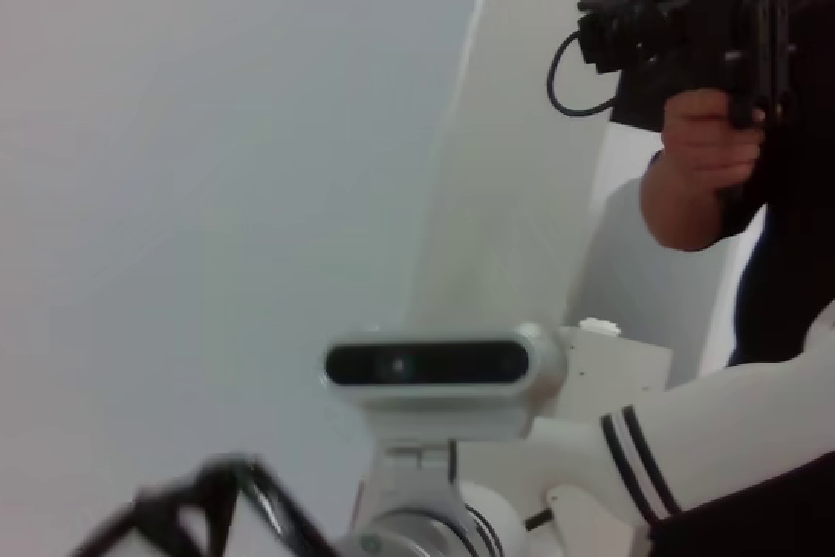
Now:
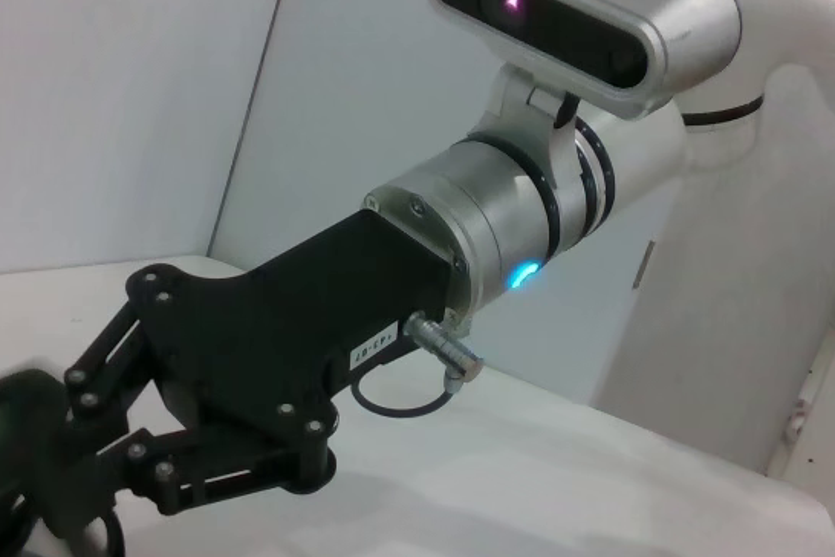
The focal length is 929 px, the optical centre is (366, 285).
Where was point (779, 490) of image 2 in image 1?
out of view
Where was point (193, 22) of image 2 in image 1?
out of view
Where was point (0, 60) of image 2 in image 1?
out of view
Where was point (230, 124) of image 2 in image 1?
out of view
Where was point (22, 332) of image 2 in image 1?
out of view
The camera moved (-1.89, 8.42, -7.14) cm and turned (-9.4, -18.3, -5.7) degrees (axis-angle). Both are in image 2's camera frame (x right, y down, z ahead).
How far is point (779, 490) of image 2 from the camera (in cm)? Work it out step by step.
Match in image 1: out of view, so can't triangulate
Estimated depth: about 73.1 cm
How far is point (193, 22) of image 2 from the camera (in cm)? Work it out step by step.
Match in image 1: out of view, so can't triangulate
Estimated depth: about 75.8 cm
